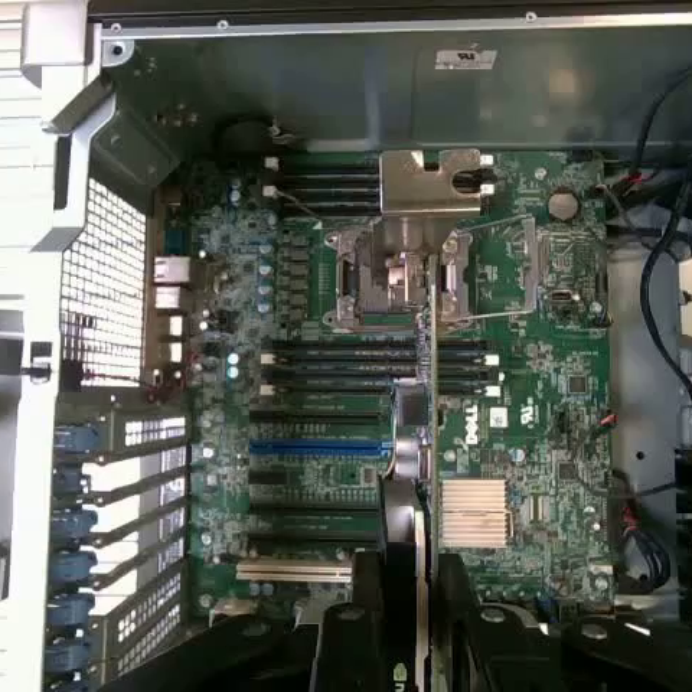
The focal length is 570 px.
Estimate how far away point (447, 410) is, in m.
0.380
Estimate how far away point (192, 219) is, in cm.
40.6
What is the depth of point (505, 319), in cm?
38.2
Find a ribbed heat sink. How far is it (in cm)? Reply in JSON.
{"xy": [479, 516], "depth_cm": 36.8}
